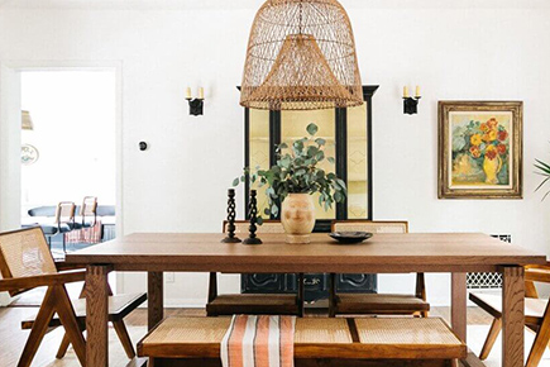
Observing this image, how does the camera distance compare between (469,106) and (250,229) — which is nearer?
(250,229)

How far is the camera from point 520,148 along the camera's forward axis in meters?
4.99

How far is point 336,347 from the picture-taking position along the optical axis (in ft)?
7.88

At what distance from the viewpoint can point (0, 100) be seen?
5213mm

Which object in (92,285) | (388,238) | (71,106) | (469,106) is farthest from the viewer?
(71,106)

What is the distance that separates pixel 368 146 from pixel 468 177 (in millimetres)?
972

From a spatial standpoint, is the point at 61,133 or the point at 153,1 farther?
the point at 61,133

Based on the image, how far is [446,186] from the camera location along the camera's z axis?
504cm

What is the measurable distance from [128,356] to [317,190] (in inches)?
59.1

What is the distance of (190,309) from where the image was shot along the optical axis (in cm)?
508

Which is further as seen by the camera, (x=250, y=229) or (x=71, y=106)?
(x=71, y=106)

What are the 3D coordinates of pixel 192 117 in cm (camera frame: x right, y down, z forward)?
(-72, -59, 518)

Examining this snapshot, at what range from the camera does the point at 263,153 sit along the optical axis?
4.90m

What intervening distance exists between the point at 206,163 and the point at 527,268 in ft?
9.50

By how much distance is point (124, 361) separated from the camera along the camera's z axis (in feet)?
11.9

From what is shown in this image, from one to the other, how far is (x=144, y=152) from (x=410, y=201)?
2402 mm

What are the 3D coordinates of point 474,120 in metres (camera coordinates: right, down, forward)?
(1.77, -0.55, 5.01)

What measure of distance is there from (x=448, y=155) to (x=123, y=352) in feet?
10.1

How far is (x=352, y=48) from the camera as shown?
123 inches

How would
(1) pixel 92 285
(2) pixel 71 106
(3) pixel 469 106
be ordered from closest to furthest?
(1) pixel 92 285 < (3) pixel 469 106 < (2) pixel 71 106

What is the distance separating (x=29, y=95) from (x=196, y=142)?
22.5ft

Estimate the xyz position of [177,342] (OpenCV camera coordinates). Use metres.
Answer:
(-0.40, 0.66, 2.46)

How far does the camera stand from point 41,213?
10263 mm
